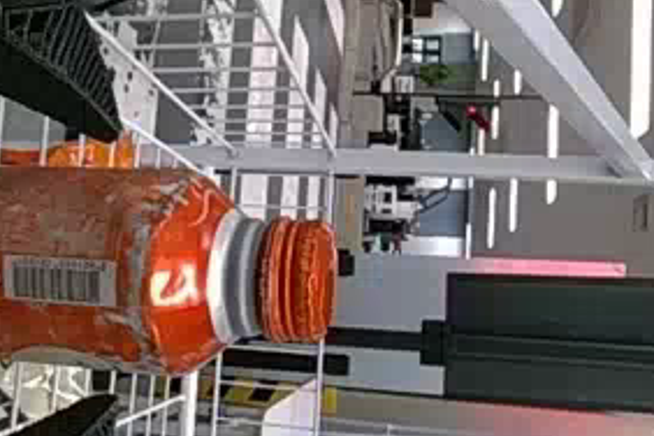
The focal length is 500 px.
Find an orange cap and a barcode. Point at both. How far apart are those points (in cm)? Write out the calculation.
Orange cap: pixel (302, 279), depth ~ 14.0 cm
Barcode: pixel (59, 279), depth ~ 13.5 cm
Offset in the image plane ~ 6.6 cm
Depth offset = 14.0 - 13.5 = 0.5 cm
Distance = sqrt(offset in the image plane**2 + depth offset**2) = sqrt(6.6**2 + 0.5**2) = 6.6 cm
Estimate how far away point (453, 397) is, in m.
1.332
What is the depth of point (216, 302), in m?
0.141
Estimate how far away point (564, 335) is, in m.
1.237
